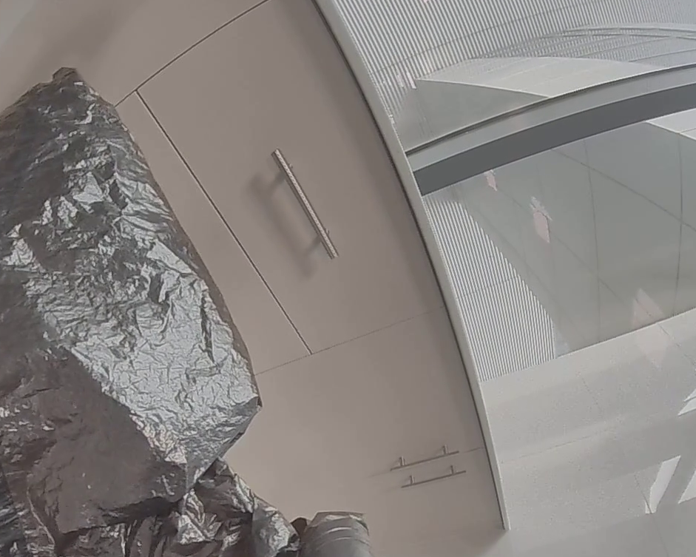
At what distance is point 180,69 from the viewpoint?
405mm

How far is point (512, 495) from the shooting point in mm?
960

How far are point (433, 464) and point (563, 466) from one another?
53.3 centimetres

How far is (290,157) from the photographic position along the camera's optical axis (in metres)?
0.462

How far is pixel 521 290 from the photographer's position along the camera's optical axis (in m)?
1.151

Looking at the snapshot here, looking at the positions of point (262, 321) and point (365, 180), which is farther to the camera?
point (262, 321)

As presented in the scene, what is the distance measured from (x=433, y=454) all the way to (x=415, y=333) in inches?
12.59

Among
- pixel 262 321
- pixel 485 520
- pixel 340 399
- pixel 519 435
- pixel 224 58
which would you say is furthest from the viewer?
pixel 519 435

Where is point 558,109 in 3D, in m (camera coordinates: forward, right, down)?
(0.873, 0.502, -0.423)

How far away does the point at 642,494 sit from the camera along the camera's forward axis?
80.3 centimetres

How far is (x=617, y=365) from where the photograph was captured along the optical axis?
1174 millimetres

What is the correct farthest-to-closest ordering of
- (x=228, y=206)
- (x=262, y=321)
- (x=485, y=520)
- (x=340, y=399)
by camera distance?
1. (x=485, y=520)
2. (x=340, y=399)
3. (x=262, y=321)
4. (x=228, y=206)

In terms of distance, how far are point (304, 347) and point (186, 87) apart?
39.9 centimetres

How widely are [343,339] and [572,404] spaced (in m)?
0.968

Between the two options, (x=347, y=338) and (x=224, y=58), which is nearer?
(x=224, y=58)

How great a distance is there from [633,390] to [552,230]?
590mm

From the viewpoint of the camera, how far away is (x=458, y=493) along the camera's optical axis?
31.90 inches

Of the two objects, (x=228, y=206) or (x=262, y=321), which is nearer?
(x=228, y=206)

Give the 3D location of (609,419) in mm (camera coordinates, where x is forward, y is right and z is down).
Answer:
(1033, 832, 387)

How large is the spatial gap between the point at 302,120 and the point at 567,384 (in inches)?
48.06

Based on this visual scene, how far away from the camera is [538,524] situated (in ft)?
2.831

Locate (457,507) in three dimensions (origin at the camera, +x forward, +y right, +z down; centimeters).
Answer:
(84.1, 29.5, 55.6)

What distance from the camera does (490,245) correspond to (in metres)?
1.075
